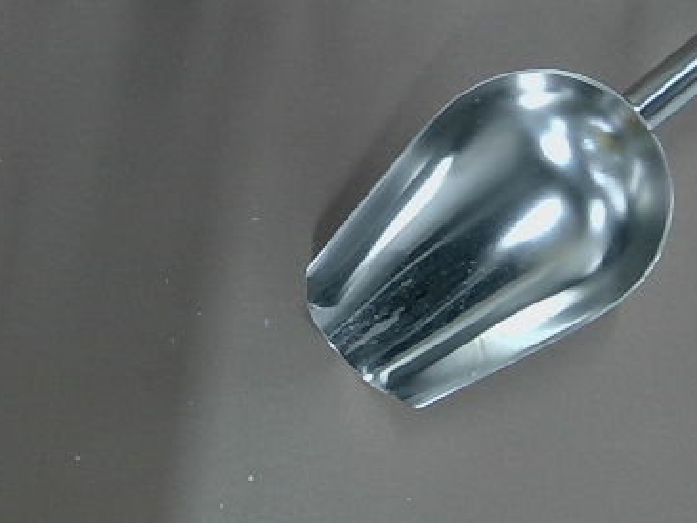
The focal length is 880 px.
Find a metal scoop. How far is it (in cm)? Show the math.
Location: (506, 231)
Edges: (515, 71), (669, 225)
Apparent size = sqrt((669 - 515)^2 + (225 - 71)^2) = 218 px
Actual size: about 7.9 cm
Distance = focal length * actual size / apparent size = 880 * 7.9 / 218 = 31.9 cm
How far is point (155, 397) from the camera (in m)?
0.357
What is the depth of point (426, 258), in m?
0.340
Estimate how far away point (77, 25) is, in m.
0.357
